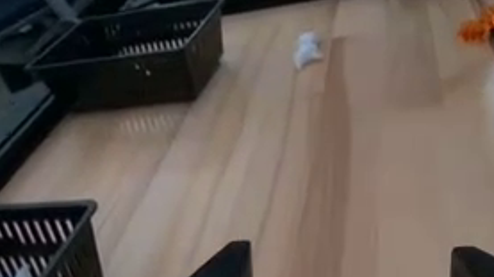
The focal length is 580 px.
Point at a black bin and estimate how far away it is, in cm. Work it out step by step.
Position in the image: (136, 58)
Endpoints: (29, 67), (222, 48)
Size in pixels = √((222 - 29)² + (67 - 48)²) = 194 px
Physical size ≈ 16.9 cm
Depth = focal length × physical size / size in pixels = 580 × 16.9 / 194 = 50.5 cm
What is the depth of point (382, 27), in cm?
54.4
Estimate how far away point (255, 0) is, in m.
0.652
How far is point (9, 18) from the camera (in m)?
2.073
